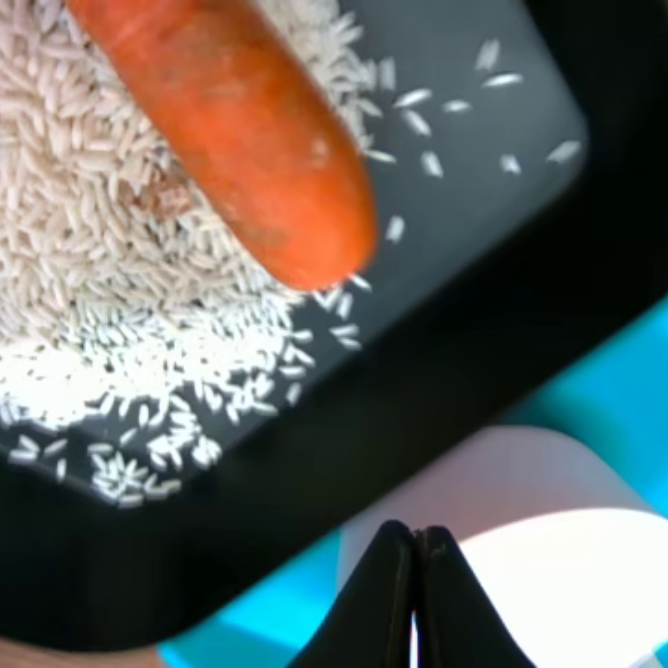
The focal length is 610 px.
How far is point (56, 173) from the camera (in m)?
0.118
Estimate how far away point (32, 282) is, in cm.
13.2
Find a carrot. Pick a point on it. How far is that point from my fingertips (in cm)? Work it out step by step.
Where the fingertips would meet: at (409, 549), depth ≈ 9.5 cm
Carrot: at (205, 64), depth ≈ 9.4 cm
Ahead = object depth - fingertip depth = 9.4 - 9.5 = -0.1 cm
Right of the fingertips ≈ -3.2 cm
Down from the fingertips ≈ -7.6 cm
Total distance = sqrt(ahead^2 + right^2 + down^2) = sqrt((-0.1)^2 + (-3.2)^2 + (-7.6)^2) = 8.2 cm
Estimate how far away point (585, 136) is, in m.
0.144
